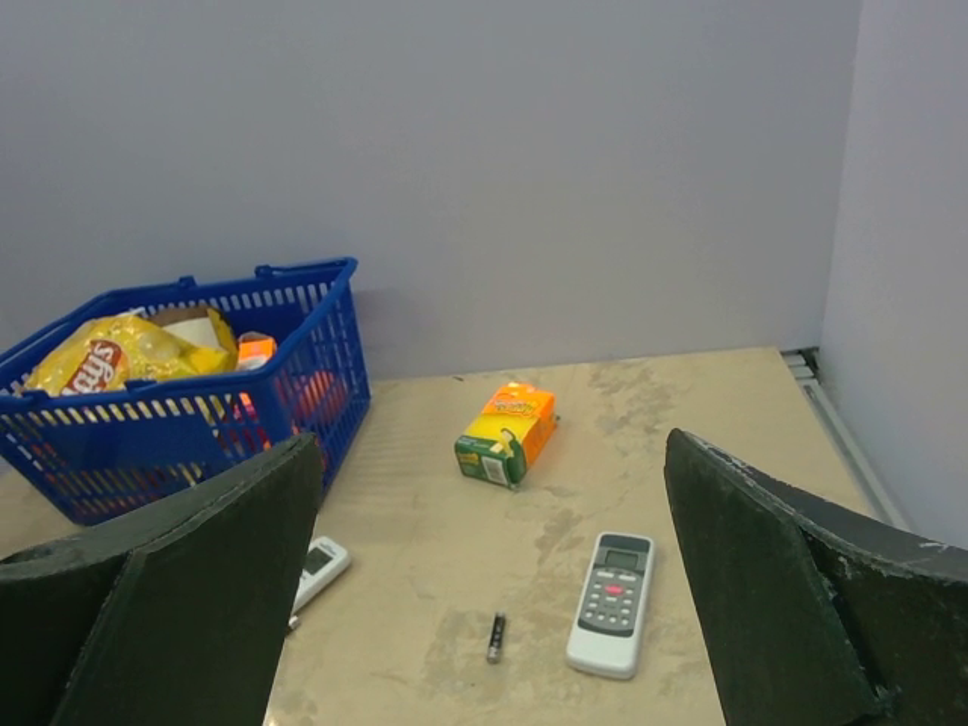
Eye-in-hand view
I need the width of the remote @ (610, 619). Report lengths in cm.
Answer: Best guess: 5.2 cm.
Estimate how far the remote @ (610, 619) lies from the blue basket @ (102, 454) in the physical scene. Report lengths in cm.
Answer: Estimated: 54.7 cm.
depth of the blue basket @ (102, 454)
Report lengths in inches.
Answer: About 24.8 in from the camera.
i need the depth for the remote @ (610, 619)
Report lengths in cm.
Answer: Around 47.6 cm.
